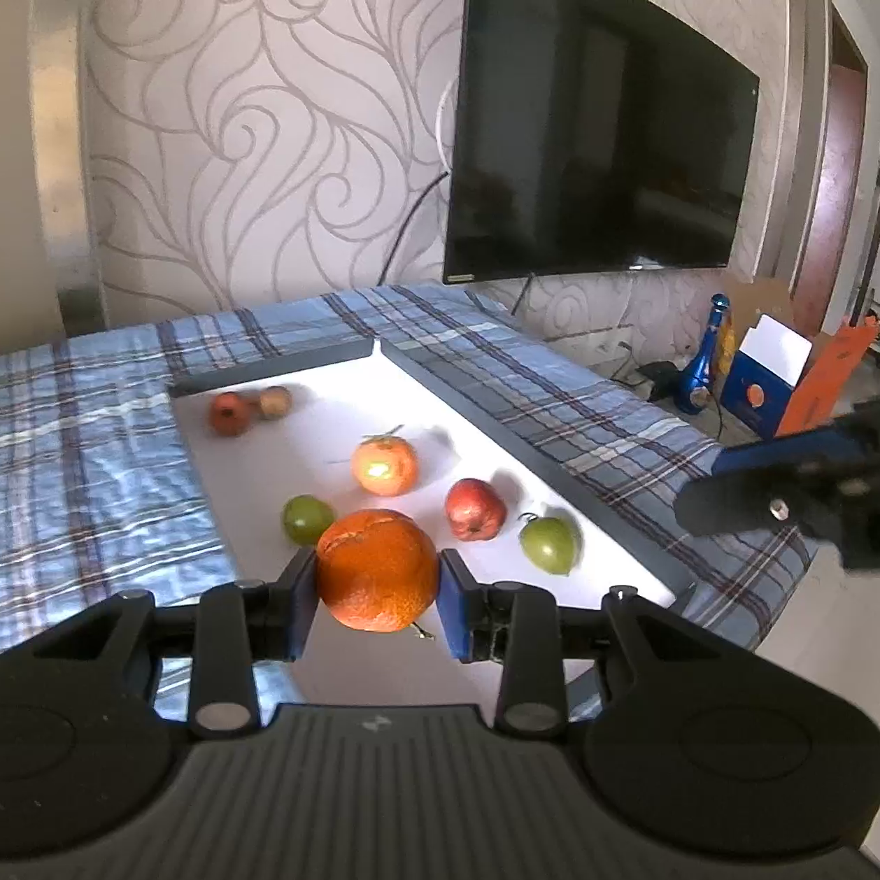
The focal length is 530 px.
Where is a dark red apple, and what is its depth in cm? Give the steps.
Position in the image: (475, 509)
Opposite edges: (445, 509), (506, 509)
Size in pixels = 506 - 445 = 61 px
Real size: about 3.3 cm
Depth = focal length * real size / size in pixels = 530 * 3.3 / 61 = 28.7 cm
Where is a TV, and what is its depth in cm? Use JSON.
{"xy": [603, 143], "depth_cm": 70.6}
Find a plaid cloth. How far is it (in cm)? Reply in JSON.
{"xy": [39, 471], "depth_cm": 32.4}
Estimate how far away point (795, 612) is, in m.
0.864
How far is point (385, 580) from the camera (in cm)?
13.7
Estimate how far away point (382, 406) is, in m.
0.399
